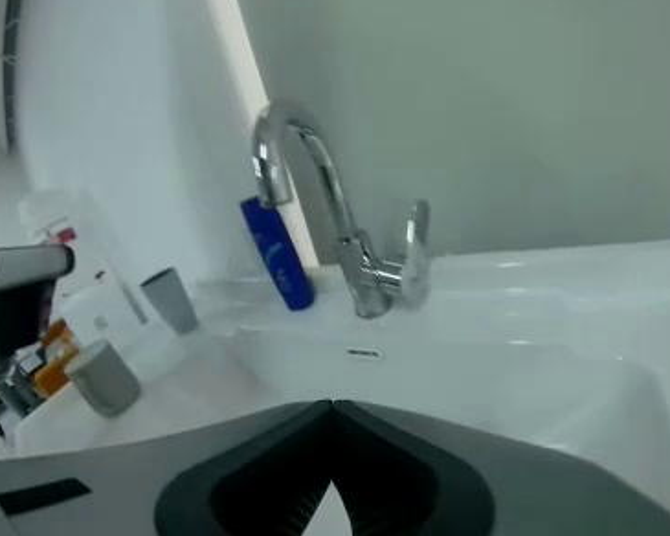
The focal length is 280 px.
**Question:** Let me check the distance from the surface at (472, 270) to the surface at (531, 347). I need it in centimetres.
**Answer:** 12

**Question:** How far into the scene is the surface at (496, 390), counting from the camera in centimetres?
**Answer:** 23

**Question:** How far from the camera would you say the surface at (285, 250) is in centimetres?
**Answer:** 38

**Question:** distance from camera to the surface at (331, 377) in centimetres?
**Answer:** 33

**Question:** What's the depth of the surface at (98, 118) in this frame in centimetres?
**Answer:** 62

